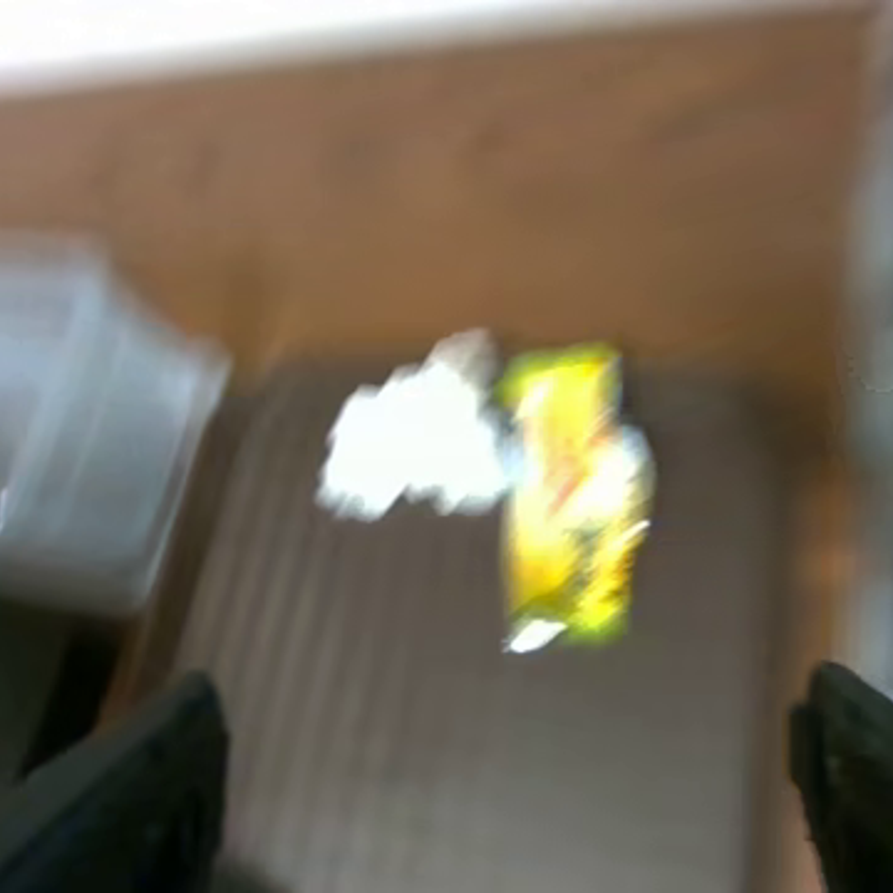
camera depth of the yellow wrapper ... 14.3 inches
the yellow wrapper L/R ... Right
